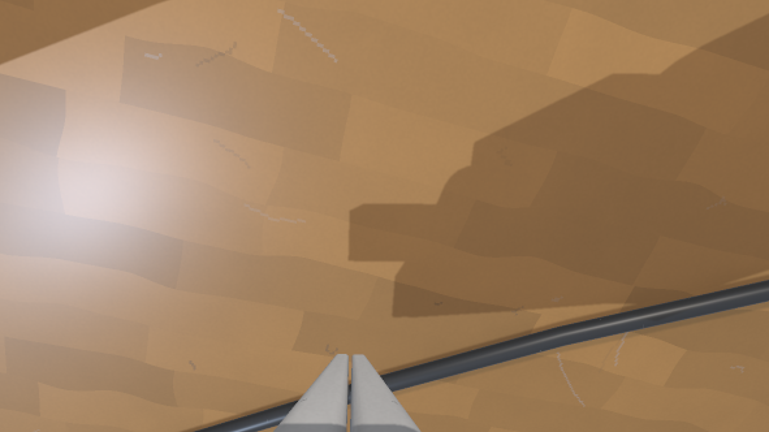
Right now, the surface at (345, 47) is 7.4 centimeters from the gripper tips.
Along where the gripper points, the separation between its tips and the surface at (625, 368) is 2.3 centimeters.
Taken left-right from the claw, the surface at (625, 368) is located 8.3 centimeters to the right.
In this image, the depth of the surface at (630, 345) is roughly 12.9 centimeters.
